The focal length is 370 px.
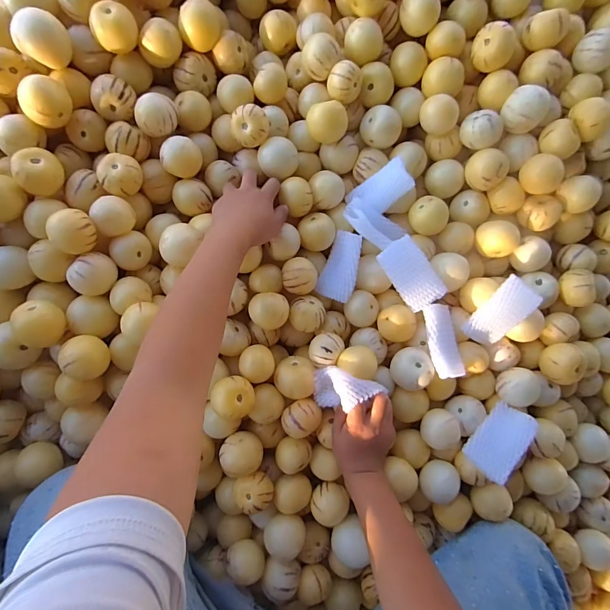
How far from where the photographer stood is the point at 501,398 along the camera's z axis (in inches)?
20.53

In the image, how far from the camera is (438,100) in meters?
0.514

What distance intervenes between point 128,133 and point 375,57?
362 mm

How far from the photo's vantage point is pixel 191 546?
0.513 meters

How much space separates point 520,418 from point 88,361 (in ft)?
1.857

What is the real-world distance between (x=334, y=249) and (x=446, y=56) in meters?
0.318

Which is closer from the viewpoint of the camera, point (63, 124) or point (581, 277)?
point (63, 124)

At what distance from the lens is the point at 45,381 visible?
47.5 cm

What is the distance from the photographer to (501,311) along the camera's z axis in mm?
502

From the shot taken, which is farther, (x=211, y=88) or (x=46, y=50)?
(x=211, y=88)

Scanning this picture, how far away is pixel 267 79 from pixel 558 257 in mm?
518

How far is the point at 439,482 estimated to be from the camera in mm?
492

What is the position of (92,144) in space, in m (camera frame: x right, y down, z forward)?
(-0.288, -0.217, 0.494)

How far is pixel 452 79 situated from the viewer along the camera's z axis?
52.2cm

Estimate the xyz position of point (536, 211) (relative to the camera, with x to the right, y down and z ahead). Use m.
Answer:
(0.334, -0.134, 0.526)

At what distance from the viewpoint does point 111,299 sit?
47.5cm

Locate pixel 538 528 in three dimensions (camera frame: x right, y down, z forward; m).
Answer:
(0.337, 0.322, 0.528)

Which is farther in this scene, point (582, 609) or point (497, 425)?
point (582, 609)

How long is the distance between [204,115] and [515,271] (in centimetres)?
52.7

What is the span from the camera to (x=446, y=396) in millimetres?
548

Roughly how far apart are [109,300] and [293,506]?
378 millimetres
